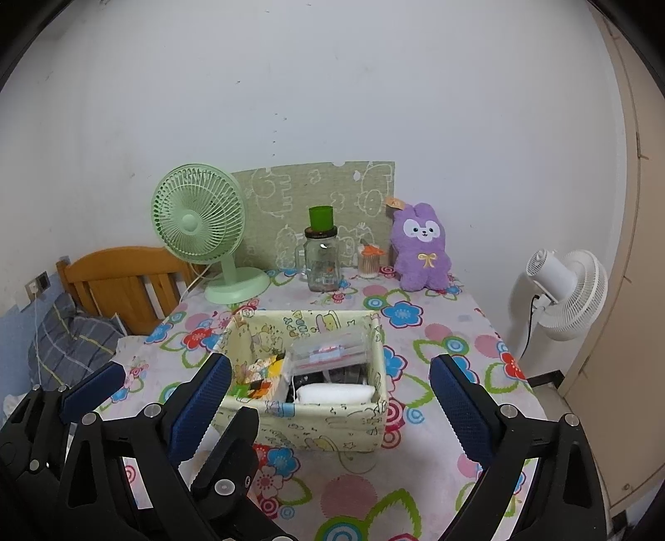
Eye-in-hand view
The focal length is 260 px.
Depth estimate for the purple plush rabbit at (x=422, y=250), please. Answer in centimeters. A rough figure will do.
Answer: Approx. 54 cm
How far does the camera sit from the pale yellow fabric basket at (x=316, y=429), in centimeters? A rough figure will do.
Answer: Approx. 22 cm
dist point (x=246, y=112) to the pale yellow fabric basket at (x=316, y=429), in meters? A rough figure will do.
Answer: Approx. 0.67 m
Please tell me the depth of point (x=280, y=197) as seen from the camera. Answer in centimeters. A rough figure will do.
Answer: Approx. 62 cm
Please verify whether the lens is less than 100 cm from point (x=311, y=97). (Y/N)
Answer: Y
